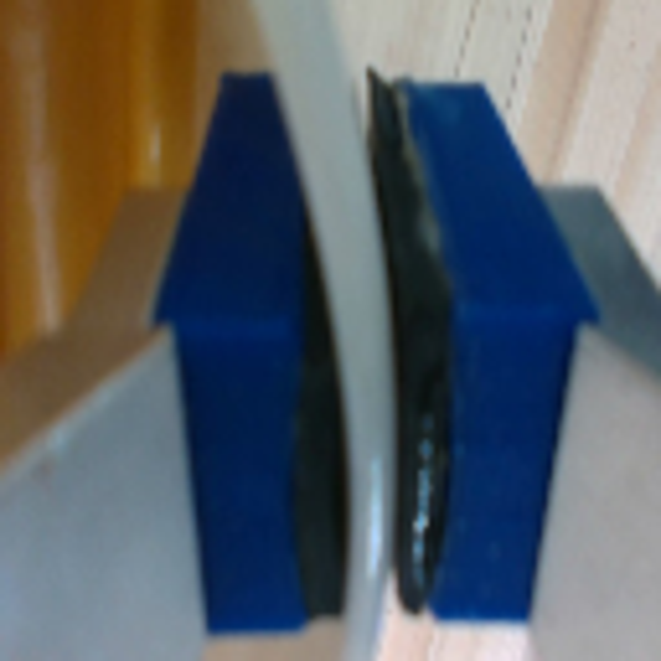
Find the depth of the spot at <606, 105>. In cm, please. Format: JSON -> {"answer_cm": 32.4}
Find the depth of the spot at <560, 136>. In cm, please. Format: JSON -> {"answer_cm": 32.2}
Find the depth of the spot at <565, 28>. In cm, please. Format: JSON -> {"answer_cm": 30.6}
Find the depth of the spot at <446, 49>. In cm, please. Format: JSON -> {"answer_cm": 29.5}
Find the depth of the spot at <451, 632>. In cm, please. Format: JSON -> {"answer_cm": 39.9}
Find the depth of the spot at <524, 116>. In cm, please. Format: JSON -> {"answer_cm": 31.3}
